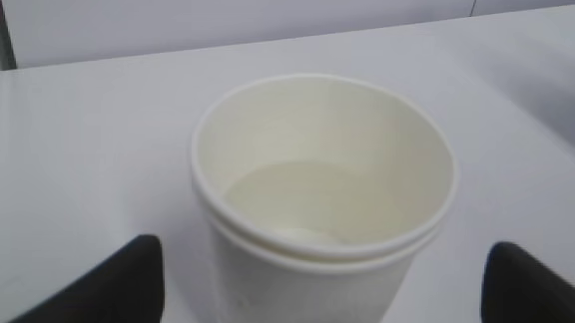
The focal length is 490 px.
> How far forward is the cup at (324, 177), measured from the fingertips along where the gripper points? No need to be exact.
0.06 meters
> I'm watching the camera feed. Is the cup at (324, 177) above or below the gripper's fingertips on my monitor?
above
